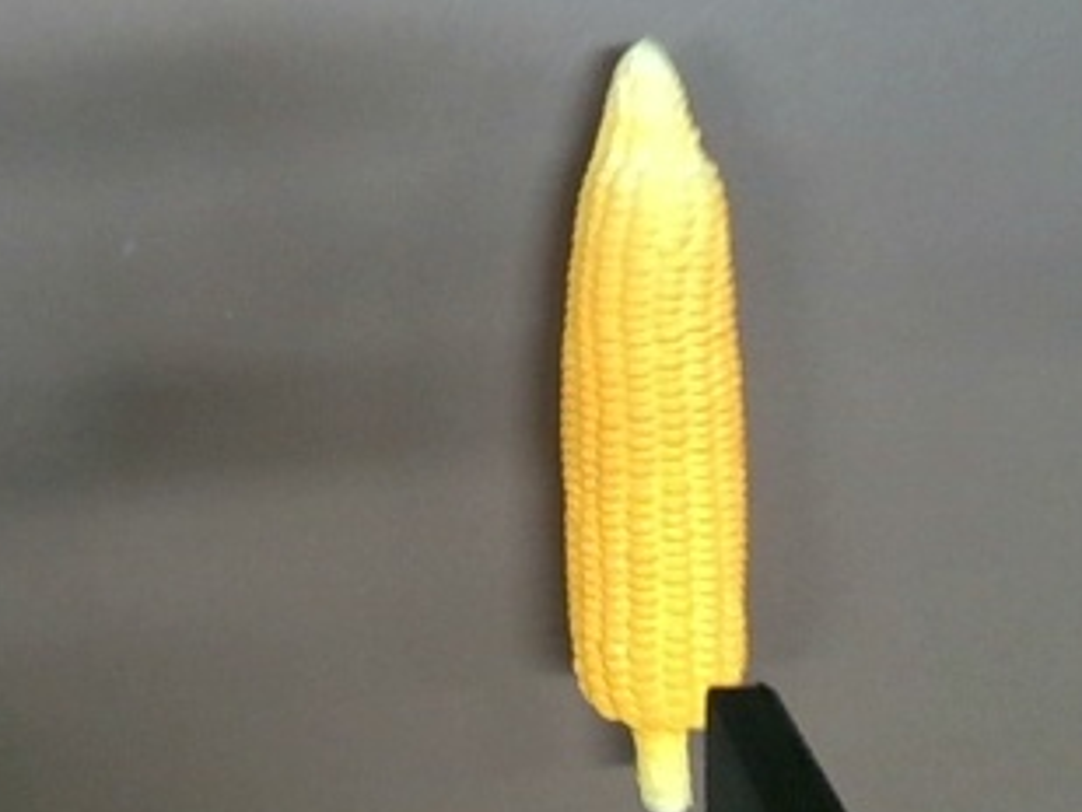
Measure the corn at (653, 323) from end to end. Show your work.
Real size: about 21.2 cm
Edges: (653, 43), (653, 810)
Apparent size = 810 - 43 = 767 px
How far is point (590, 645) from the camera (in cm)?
35.9
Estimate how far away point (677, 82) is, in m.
0.35
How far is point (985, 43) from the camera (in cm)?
36.2
